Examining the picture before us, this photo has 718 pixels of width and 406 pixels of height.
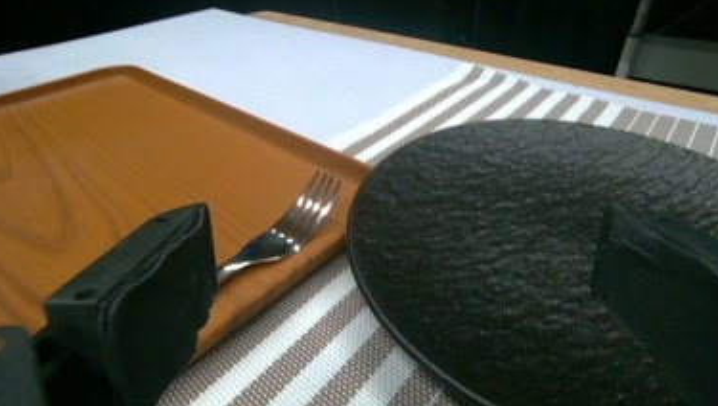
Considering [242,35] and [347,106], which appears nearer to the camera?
[347,106]

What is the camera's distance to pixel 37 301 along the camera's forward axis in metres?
0.193

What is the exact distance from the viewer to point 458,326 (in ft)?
0.510

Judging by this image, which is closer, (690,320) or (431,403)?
(690,320)

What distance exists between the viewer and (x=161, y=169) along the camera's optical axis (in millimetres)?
284

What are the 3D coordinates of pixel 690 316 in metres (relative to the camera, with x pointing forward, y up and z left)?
(0.066, -0.018, -0.053)

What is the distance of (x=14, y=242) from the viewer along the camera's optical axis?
0.230m

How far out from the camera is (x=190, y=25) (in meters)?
0.612

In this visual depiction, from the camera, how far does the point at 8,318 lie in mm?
187

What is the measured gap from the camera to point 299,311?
0.184 meters

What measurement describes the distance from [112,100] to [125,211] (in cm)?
19.6

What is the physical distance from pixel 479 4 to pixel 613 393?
161.1 centimetres

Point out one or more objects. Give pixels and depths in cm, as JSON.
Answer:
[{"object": "plate", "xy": [535, 242], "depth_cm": 19.8}, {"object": "fork", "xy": [280, 230], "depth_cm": 22.0}]

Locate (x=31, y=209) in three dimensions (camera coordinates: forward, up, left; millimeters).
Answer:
(253, -4, 198)

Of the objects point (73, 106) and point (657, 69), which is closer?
point (73, 106)

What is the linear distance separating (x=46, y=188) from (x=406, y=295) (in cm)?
25.1

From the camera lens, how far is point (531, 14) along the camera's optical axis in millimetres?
1481

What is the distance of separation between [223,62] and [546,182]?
38.3 cm
